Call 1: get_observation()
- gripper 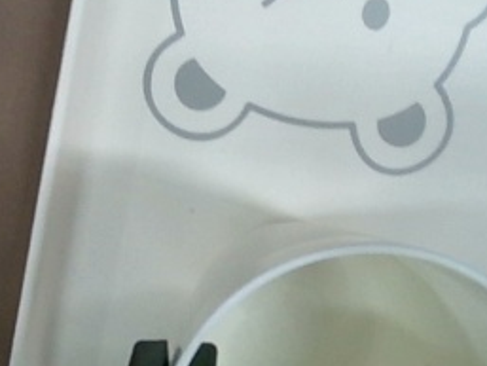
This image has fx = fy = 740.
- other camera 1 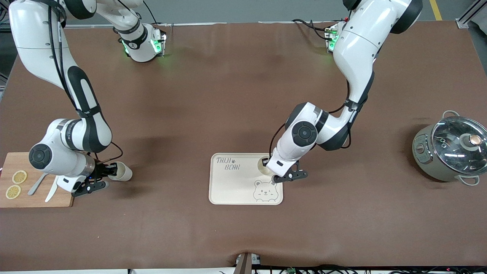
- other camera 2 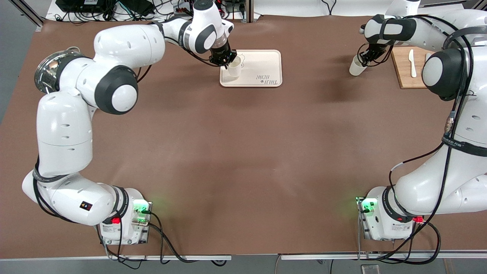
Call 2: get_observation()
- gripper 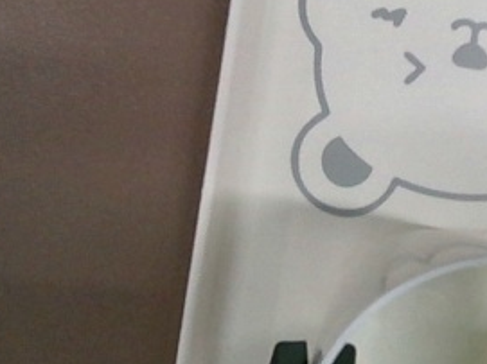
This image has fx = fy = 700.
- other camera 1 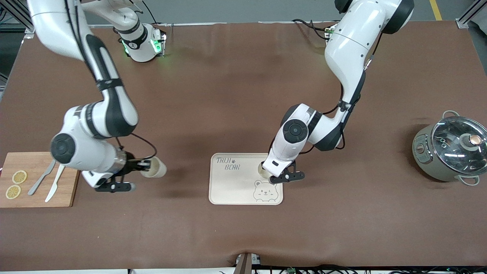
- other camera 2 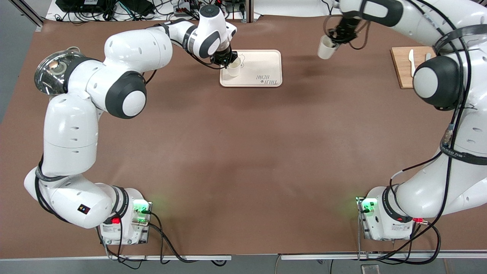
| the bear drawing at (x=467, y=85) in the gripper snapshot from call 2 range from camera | 0.196 m. |
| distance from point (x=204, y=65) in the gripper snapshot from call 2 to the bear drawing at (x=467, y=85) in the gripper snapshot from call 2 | 0.077 m. |
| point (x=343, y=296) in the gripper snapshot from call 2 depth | 0.206 m. |
